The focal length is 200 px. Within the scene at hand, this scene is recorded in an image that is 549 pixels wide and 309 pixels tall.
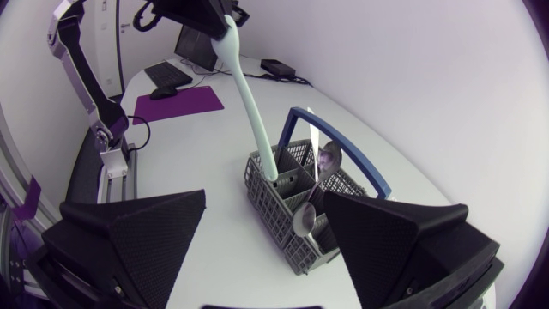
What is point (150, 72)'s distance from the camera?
0.954 meters

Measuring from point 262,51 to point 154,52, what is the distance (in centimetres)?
170.1

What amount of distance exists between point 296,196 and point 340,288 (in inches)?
8.00

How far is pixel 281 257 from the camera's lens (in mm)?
316

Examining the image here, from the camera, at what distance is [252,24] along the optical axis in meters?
1.528

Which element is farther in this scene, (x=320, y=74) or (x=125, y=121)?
(x=320, y=74)

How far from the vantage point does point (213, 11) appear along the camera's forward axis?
0.107m

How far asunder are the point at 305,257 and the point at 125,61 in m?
2.962

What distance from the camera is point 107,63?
184.8 centimetres

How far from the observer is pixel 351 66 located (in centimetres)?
80.7

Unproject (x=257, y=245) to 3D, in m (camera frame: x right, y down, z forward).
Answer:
(-0.017, 0.187, 0.330)

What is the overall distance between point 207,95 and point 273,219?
643 mm

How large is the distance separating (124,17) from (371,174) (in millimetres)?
2945

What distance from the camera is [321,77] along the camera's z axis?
1.000 metres

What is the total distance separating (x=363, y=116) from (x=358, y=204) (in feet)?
2.840

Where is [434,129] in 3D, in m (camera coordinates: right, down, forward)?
(0.617, -0.057, 0.518)

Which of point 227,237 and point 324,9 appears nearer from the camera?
point 227,237

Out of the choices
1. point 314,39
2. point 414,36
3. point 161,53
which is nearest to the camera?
point 414,36

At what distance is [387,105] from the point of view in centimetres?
69.0

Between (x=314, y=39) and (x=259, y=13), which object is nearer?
(x=314, y=39)

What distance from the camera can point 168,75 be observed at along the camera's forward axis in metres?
0.905

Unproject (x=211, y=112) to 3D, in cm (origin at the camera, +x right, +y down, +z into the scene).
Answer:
(-20.0, -11.5, 68.2)

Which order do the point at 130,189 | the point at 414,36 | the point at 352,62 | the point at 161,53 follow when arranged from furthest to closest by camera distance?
1. the point at 161,53
2. the point at 352,62
3. the point at 414,36
4. the point at 130,189
